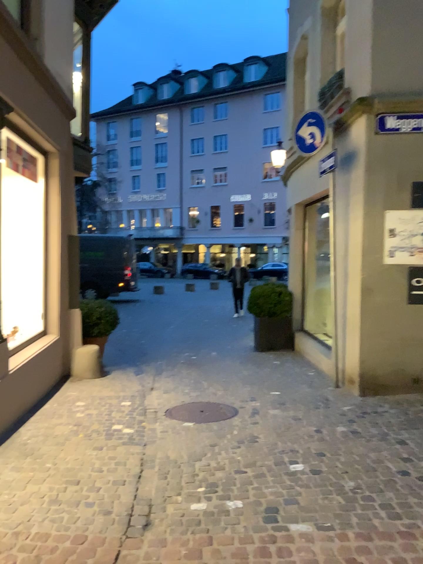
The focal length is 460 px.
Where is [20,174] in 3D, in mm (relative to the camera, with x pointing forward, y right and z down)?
(4637, -1902, -1015)

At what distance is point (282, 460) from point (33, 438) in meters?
2.01

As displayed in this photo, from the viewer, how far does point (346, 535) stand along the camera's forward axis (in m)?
2.36

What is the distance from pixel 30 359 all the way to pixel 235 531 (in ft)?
9.42

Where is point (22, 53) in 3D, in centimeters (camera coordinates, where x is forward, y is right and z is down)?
(395, -160, -189)

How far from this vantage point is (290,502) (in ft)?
8.85

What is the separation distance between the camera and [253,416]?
435cm

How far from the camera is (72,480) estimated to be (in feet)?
9.93

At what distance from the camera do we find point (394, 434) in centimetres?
377

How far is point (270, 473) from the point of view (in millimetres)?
3084

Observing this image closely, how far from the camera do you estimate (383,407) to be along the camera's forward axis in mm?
4480

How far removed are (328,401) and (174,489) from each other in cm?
230

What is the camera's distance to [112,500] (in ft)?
9.12

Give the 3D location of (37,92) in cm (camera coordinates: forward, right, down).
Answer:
(460, -171, -181)

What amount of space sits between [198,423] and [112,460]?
1031 mm

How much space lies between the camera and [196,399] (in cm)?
497
